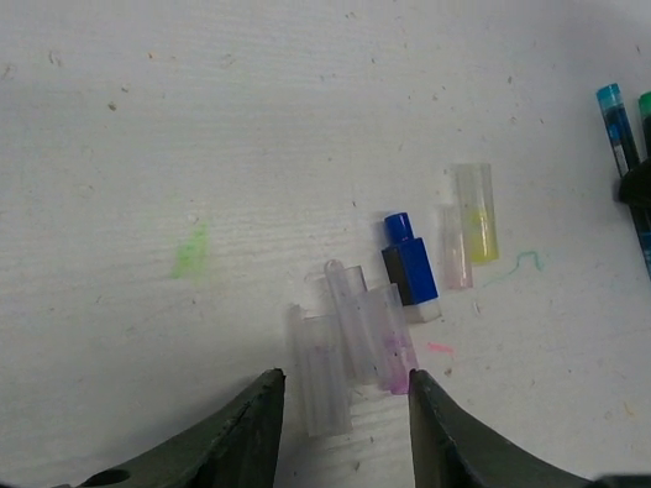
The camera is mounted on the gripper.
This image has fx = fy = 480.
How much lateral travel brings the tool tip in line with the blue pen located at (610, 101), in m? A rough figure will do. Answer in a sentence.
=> The horizontal offset in the image from the tool tip to the blue pen located at (610, 101) is 0.13 m right.
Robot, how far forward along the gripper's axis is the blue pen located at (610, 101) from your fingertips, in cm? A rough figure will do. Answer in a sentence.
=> In the pointing direction, the distance still to close between the jaws and the blue pen located at (610, 101) is 15 cm.
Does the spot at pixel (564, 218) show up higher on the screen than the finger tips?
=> Yes.
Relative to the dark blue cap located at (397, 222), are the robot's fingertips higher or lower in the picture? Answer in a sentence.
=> In the picture, the robot's fingertips appear lower than the dark blue cap located at (397, 222).
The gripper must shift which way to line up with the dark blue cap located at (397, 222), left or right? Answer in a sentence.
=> To grasp the dark blue cap located at (397, 222), the jaws have to slide right.
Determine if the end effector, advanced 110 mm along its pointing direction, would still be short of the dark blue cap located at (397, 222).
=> no
